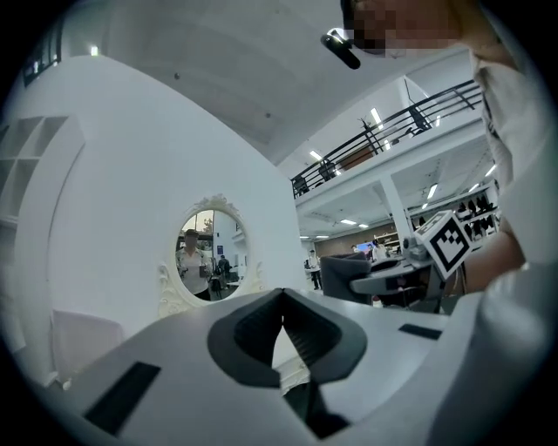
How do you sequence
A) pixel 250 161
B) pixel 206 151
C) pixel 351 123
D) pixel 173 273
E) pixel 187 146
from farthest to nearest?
pixel 351 123 > pixel 250 161 > pixel 206 151 > pixel 187 146 > pixel 173 273

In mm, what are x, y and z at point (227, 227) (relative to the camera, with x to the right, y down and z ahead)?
(-340, 33, 842)

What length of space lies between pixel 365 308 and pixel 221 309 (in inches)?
3.68

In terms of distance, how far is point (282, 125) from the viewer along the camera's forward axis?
356.4 centimetres

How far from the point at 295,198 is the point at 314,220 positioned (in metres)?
1.146

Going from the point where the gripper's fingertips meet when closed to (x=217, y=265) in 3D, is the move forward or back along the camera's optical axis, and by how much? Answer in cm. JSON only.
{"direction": "forward", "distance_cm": 63.2}

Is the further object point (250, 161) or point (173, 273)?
point (250, 161)

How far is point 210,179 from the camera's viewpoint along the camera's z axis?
2.647 feet

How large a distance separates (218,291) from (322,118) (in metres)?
4.631

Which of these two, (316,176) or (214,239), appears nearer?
(214,239)

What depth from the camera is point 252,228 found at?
0.919 meters

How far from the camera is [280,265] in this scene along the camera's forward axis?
0.985 metres

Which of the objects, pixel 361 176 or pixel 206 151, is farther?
pixel 361 176

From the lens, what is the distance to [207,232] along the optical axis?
0.755 meters

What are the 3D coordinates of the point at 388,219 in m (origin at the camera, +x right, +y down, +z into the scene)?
(5.337, -0.186, 5.309)

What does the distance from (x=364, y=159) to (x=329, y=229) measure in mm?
3437

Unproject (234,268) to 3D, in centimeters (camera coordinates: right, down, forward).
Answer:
(-28.5, 29.6, 80.1)

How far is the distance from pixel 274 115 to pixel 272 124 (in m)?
0.302

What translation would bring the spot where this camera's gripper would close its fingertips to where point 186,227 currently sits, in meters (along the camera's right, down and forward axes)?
(-0.532, -0.025, 0.552)

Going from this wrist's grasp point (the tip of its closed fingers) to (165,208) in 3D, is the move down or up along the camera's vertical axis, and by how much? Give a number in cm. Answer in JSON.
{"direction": "up", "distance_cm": 13.2}

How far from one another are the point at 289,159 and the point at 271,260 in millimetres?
4661

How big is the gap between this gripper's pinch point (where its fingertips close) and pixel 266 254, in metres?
0.845

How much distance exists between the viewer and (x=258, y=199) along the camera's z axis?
1033mm

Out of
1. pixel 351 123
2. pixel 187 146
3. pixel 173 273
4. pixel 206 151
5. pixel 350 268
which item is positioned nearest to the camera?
pixel 350 268

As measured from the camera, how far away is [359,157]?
2.425 metres

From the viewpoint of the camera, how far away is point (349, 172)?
2.479m

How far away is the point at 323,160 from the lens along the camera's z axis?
322.7cm
